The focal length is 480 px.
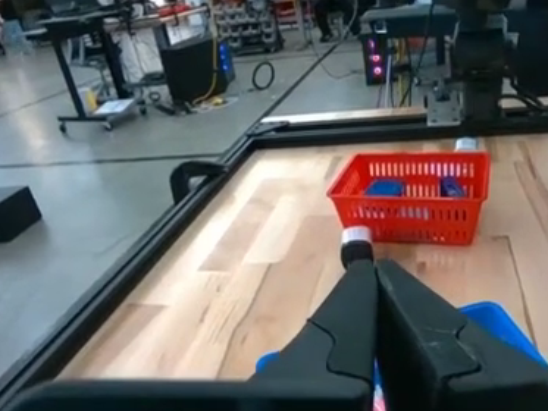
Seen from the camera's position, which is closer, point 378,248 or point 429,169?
point 378,248

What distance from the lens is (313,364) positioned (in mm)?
61

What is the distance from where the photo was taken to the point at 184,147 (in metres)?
3.436

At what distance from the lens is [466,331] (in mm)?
68

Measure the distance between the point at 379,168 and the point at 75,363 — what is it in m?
0.354

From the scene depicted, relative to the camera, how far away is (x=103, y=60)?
436.6 centimetres

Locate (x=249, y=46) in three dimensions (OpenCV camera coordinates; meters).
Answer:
(-0.266, -1.789, 5.360)

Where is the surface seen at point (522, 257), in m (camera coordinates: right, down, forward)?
(0.224, 0.047, 0.407)

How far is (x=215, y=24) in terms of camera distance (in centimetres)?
503.5

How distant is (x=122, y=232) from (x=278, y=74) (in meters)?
2.817

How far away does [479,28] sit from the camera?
59.9 centimetres

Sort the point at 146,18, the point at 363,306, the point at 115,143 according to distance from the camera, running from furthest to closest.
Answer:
1. the point at 146,18
2. the point at 115,143
3. the point at 363,306

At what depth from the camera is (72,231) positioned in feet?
8.522

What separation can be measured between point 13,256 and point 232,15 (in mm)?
3625

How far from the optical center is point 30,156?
3.847 meters

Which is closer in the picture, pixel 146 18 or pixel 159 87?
pixel 146 18

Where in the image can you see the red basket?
(410, 201)

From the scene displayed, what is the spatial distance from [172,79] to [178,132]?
1.963ft
